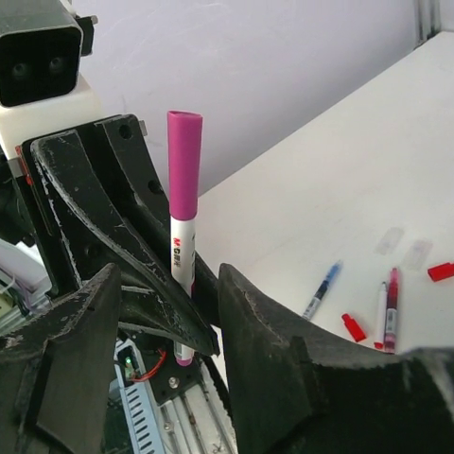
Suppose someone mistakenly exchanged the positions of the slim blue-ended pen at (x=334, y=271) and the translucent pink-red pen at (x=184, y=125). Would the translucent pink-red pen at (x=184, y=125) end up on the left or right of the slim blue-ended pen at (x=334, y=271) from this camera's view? Right.
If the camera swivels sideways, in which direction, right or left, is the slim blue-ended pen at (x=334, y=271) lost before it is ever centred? Left.
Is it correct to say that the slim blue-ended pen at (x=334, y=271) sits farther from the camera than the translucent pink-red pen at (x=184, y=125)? Yes.
